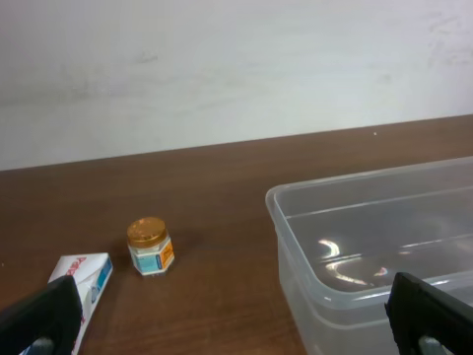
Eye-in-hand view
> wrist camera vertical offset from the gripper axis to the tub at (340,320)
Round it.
0.10 m down
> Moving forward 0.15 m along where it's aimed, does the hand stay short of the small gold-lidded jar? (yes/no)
yes
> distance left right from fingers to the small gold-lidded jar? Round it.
0.09 m left
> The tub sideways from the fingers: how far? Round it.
0.07 m right
